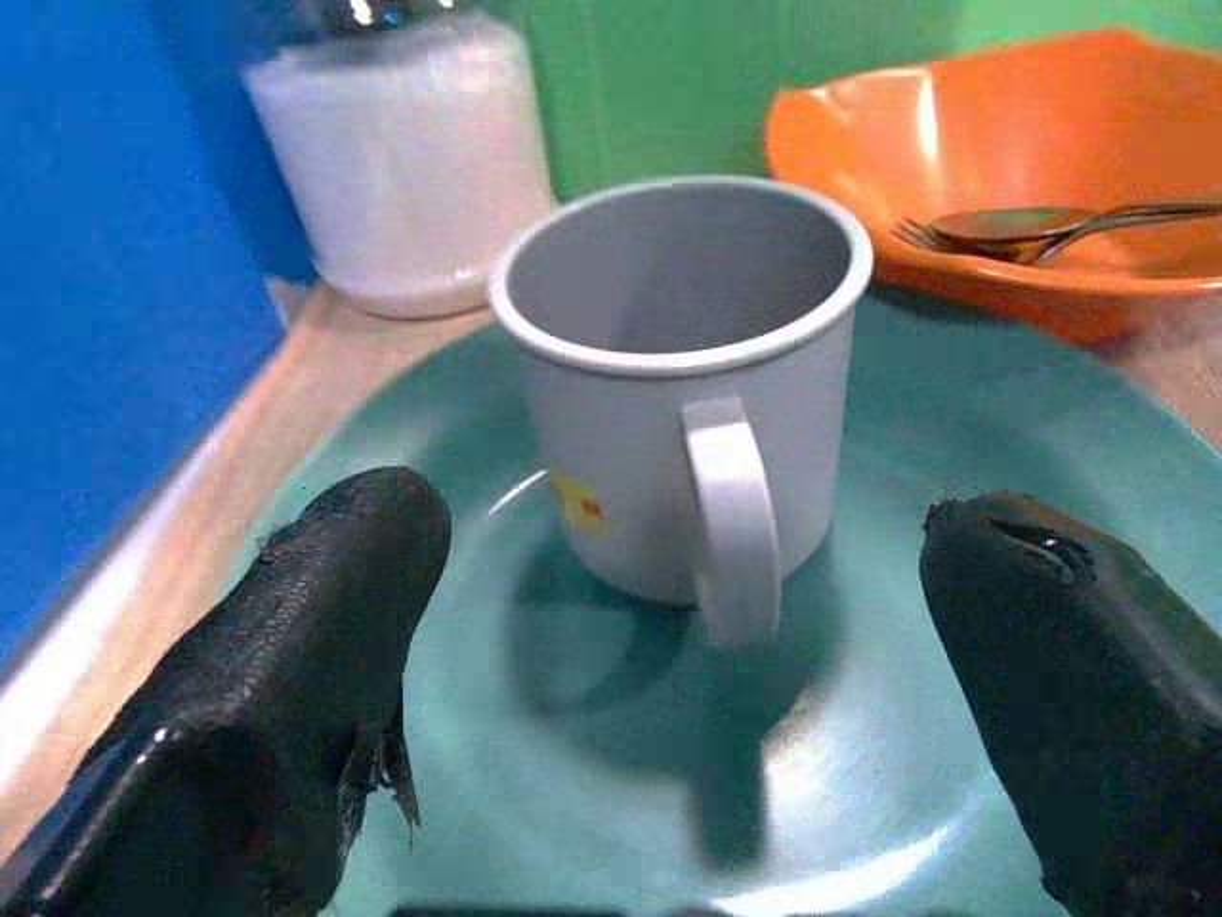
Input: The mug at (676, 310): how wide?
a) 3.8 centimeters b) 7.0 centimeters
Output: b
